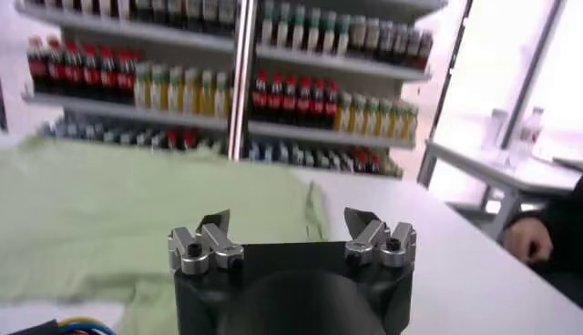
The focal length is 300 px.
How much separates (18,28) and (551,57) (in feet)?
10.707

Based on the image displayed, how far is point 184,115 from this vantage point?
1.018 m

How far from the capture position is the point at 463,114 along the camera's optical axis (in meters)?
2.259

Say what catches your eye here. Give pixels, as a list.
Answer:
- shirt (118, 205)

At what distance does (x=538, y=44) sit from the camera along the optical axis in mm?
2049

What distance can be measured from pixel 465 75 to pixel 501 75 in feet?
0.924

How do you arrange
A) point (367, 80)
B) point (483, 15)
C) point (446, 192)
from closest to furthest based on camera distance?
point (367, 80), point (483, 15), point (446, 192)

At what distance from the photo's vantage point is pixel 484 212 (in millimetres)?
2440

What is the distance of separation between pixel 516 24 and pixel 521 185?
1.689 m

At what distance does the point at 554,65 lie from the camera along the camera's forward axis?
6.877ft

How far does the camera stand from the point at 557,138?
2.300 meters

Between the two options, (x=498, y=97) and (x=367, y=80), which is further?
(x=498, y=97)

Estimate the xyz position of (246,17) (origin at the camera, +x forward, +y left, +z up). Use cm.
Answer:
(80.4, 13.1, 40.9)

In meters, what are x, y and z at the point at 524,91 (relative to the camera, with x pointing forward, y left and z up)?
(2.161, -1.677, 0.565)

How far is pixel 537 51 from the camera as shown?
206.0cm

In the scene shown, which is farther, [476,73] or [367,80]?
[476,73]

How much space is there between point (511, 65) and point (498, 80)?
124mm

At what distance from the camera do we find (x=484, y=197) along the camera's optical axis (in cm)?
245.5
